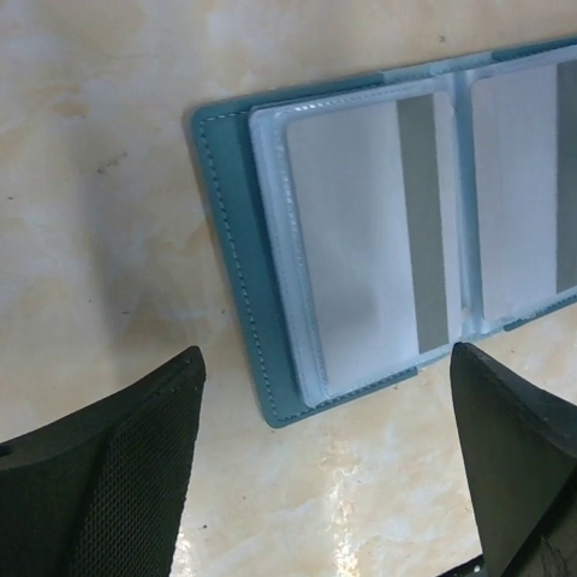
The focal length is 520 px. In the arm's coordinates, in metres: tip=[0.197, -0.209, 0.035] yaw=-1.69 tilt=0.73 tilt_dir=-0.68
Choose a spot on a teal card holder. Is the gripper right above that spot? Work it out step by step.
Teal card holder: at (416, 203)
Where the gripper would land: (304, 335)
Gap right in the picture ≈ 0.037 m
Gap up in the picture ≈ 0.041 m
Picture right, in the arm's axes = (cos(yaw), sin(yaw)) = (cos(-1.69), sin(-1.69)) = (-0.119, -0.993)
Picture up, in the arm's axes = (-sin(yaw), cos(yaw)) = (0.993, -0.119)
Move = gap right · picture right + gap up · picture up = 0.037 · (-0.119, -0.993) + 0.041 · (0.993, -0.119) = (0.036, -0.042) m
New position = tip + move = (0.197, -0.209) + (0.036, -0.042) = (0.233, -0.251) m
Distance to move = √(0.036² + (-0.042)²) = 0.055 m
Lined up (within 0.02 m)? 0.055 ≥ 0.02, so no
